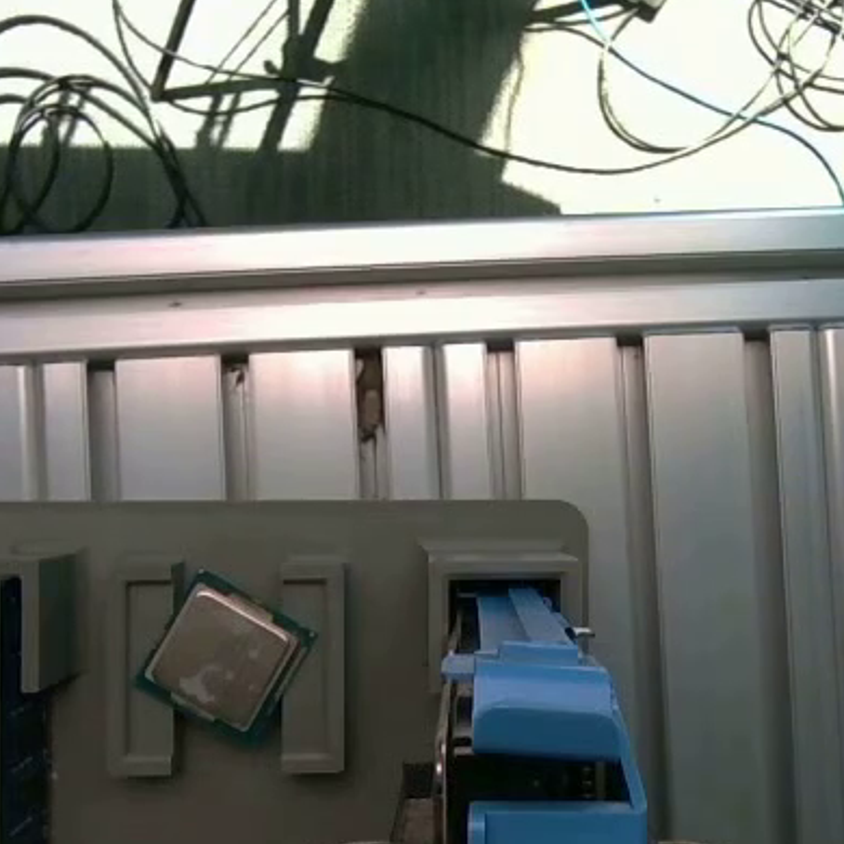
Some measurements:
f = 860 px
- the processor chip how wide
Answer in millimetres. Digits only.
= 36
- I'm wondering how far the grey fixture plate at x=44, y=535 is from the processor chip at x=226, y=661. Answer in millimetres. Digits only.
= 64
